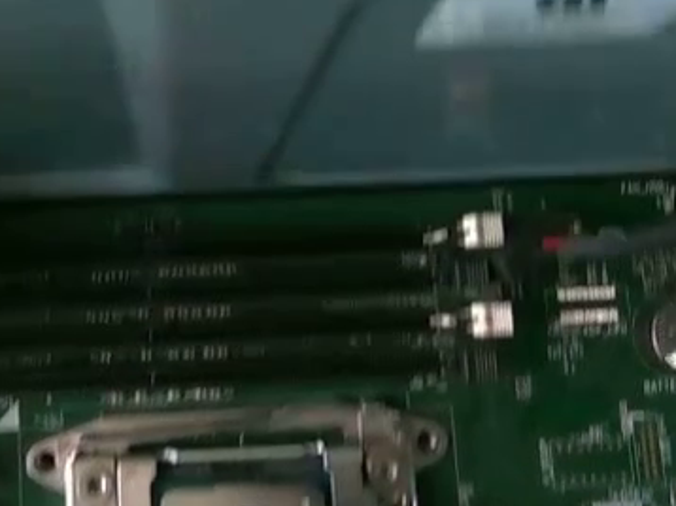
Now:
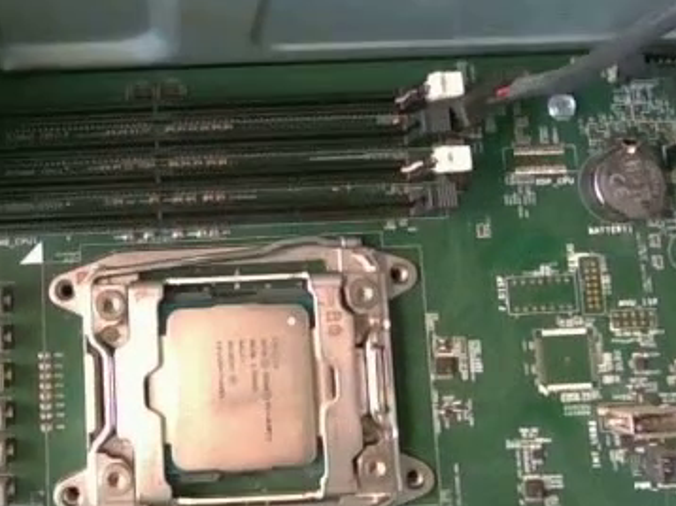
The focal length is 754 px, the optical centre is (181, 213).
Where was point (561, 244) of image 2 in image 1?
[613, 403]
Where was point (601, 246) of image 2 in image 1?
[659, 405]
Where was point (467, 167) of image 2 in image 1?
[507, 327]
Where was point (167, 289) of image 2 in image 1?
[161, 466]
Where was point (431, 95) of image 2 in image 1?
[466, 242]
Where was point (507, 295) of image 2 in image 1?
[551, 464]
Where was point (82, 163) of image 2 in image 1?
[64, 313]
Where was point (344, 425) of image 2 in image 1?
out of view
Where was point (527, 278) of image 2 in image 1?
[575, 443]
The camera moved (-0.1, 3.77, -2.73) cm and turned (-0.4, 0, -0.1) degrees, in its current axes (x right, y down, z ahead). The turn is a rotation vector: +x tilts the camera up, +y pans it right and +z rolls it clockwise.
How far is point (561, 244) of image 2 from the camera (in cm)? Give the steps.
Match in image 1: (613, 403)
Lens distortion: small
Corrected for the turn = (613, 403) rotated by (0.4, 0, 0.1) degrees = (612, 398)
Shift in y = 398 − 244 = 154 px
Pixels from centre = 398 − 213 = 185 px
Depth = (focal length × move down − pixels from centre × move ahead) ÷ shift = (754 × 3.77 − 185 × (-2.73)) ÷ 154 = (2842.58 − (-505.05)) ÷ 154 = 3347.63 ÷ 154 = 21.7 cm
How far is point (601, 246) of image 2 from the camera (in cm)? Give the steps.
Match in image 1: (659, 405)
Lens distortion: too large to triangulate
Depth by eye ≈ 21.4 cm
